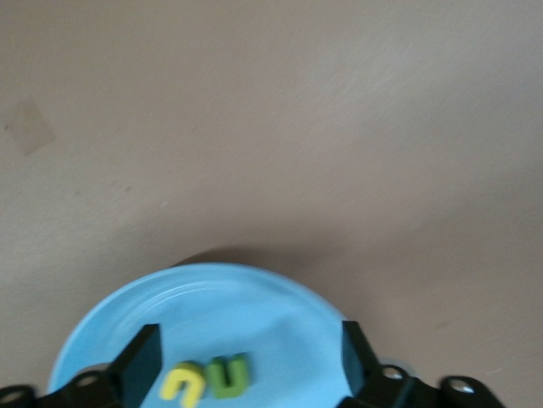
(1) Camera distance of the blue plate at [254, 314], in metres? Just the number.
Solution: 0.205
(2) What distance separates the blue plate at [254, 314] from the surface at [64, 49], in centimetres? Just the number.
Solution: 19.7
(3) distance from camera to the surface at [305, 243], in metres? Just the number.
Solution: 0.205
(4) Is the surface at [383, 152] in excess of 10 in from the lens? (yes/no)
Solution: no
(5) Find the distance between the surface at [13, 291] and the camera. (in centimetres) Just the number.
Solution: 21.3
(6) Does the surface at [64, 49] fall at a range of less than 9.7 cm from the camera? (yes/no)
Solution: no
